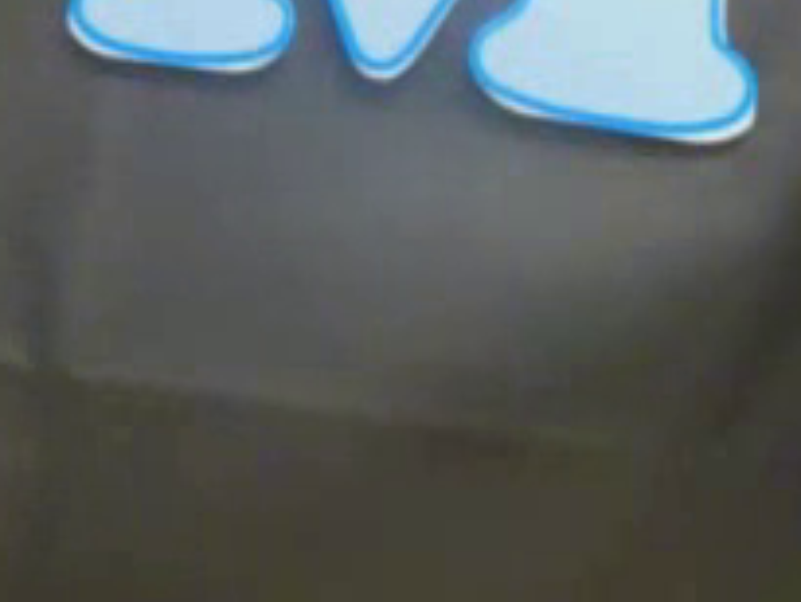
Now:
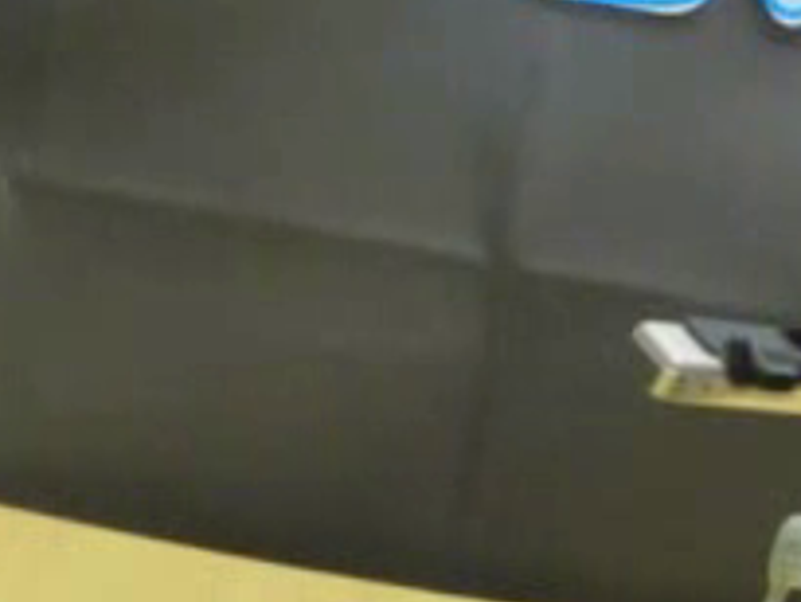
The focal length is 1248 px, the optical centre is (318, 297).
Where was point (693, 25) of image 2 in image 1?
[267, 83]
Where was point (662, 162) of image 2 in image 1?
[232, 243]
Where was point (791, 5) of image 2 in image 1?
[379, 55]
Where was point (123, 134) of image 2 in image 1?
out of view
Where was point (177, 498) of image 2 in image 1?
out of view
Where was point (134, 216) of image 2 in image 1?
out of view
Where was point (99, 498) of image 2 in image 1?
out of view
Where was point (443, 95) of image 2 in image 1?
out of view
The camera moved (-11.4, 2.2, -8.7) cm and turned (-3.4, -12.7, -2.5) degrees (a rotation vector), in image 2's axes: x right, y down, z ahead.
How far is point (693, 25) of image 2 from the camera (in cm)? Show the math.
Match in image 1: (267, 83)
Lens distortion: too large to triangulate
Estimated depth ~ 75.3 cm
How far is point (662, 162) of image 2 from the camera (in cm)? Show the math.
Match in image 1: (232, 243)
Lens distortion: too large to triangulate
Estimated depth ~ 76.3 cm
